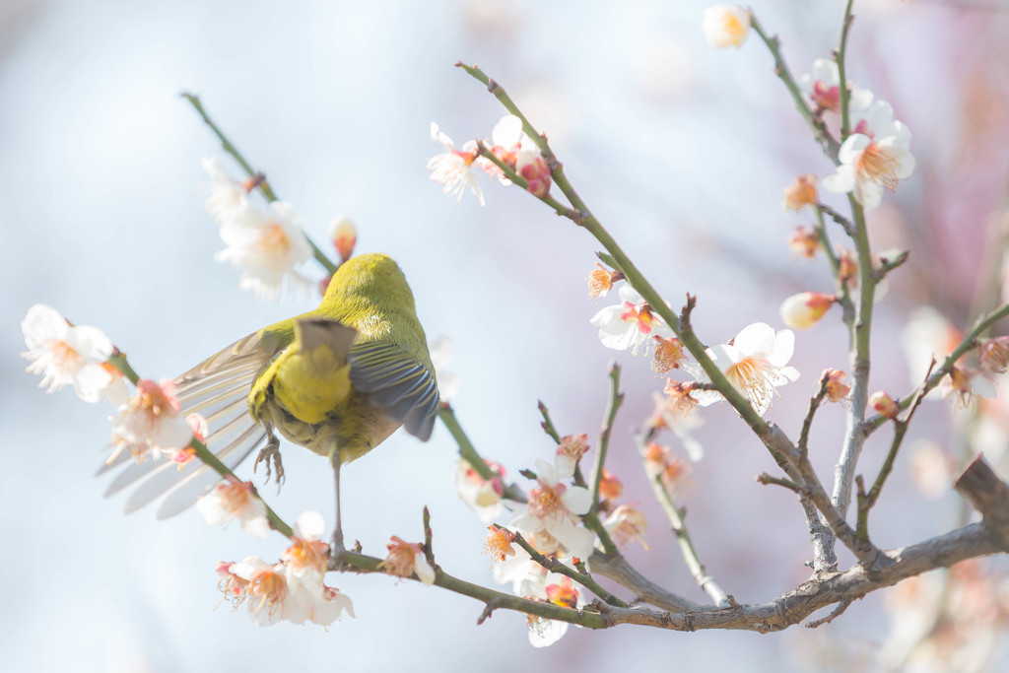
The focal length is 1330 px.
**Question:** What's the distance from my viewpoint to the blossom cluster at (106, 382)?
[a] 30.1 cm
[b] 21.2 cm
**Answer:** a

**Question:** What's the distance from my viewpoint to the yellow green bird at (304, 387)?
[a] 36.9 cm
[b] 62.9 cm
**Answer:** a

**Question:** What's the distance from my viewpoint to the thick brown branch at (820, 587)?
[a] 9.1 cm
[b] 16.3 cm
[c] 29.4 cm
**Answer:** c

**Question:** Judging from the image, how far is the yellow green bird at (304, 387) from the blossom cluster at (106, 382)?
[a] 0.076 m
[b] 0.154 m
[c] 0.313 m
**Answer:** a

